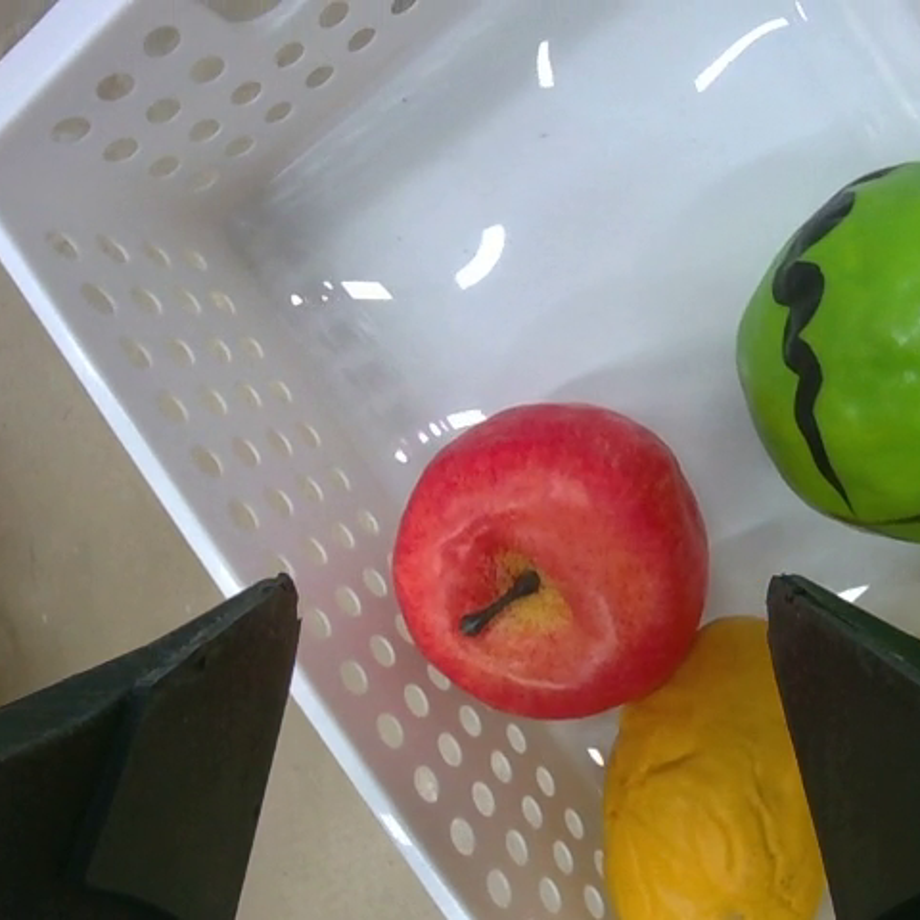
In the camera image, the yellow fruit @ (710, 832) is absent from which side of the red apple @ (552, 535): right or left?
left
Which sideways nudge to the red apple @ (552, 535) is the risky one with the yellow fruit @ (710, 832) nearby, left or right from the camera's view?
right
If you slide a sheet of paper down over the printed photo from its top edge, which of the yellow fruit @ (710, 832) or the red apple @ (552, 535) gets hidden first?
the red apple
